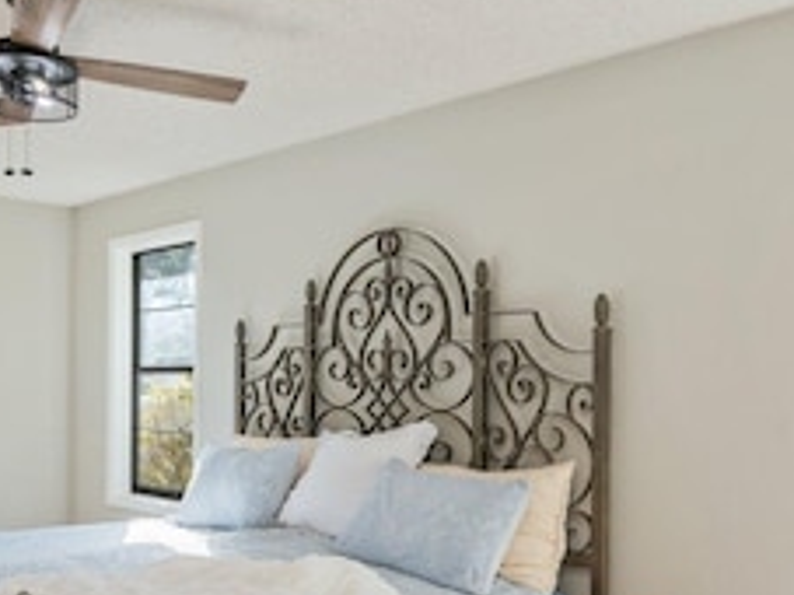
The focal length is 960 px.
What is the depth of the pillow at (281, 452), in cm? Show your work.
Endpoints: (225, 445), (317, 446)
Real size ≈ 42.0 cm
Size in the image = √((317 − 225)² + (446 − 445)²) = 92 px
Depth = focal length × real size ÷ size in the image = 960 × 42.0 ÷ 92 = 438.3 cm
